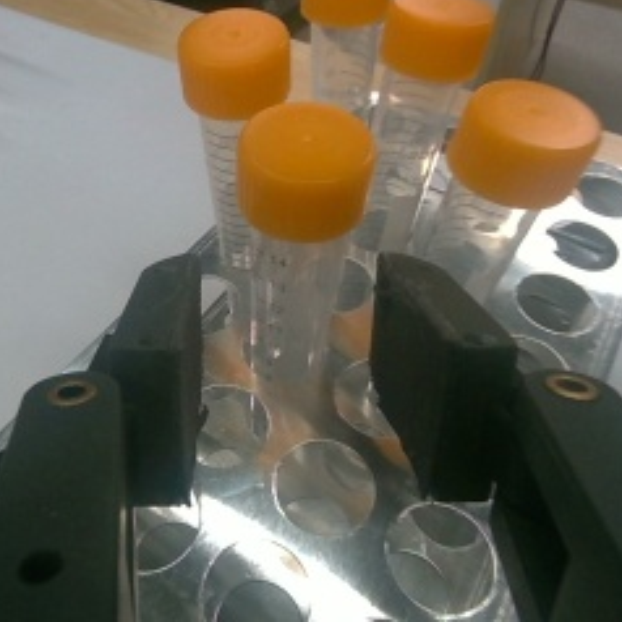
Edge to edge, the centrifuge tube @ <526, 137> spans 2 cm.
